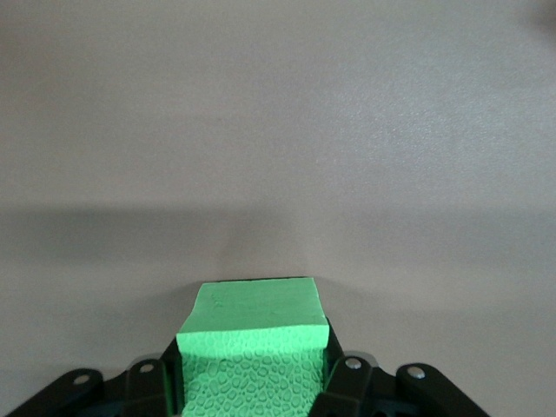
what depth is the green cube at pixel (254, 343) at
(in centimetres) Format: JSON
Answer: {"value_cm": 12.6}
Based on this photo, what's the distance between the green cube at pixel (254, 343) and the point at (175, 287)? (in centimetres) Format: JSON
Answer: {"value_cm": 8.0}
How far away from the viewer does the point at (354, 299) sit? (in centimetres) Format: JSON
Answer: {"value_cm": 19.0}
